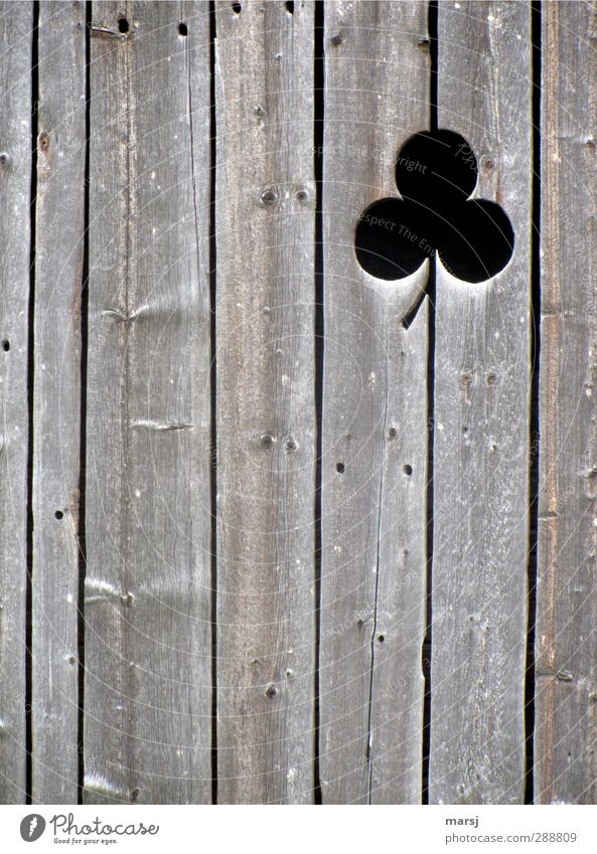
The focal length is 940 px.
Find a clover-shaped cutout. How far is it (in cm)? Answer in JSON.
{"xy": [434, 214], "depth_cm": 104.6}
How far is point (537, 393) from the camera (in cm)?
104.4
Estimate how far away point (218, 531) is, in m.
1.043
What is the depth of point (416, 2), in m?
1.020
